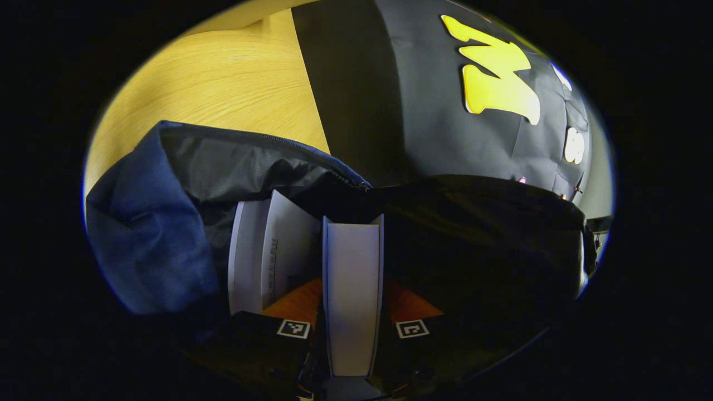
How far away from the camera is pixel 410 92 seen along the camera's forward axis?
28.5 cm

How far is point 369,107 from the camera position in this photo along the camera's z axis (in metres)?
0.321

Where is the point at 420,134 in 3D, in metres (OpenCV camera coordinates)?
(0.149, -0.178, 0.354)

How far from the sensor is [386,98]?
0.301m

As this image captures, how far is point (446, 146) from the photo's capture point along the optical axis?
36.8 cm

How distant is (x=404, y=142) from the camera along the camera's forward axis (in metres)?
0.373

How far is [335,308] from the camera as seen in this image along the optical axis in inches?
3.96

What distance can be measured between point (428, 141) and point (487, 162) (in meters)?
0.201

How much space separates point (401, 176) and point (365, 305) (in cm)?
39.9

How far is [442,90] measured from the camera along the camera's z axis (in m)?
0.272

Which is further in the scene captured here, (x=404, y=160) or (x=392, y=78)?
(x=404, y=160)

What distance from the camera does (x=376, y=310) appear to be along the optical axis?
10.0cm

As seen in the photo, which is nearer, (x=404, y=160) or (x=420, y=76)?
(x=420, y=76)

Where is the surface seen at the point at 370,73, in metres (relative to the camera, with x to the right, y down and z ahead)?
(0.030, -0.295, 0.259)

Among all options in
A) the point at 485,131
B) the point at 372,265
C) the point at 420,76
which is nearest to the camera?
the point at 372,265

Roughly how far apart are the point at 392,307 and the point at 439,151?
40.3 centimetres

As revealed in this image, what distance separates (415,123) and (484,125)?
0.639 ft

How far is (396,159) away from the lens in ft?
1.350

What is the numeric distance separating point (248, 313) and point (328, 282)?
60 mm

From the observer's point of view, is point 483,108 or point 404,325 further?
point 483,108

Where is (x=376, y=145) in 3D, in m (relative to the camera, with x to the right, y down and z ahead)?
(0.049, -0.154, 0.389)

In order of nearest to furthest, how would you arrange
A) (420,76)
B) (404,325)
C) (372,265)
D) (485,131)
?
(404,325)
(372,265)
(420,76)
(485,131)

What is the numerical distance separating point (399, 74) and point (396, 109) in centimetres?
9.3
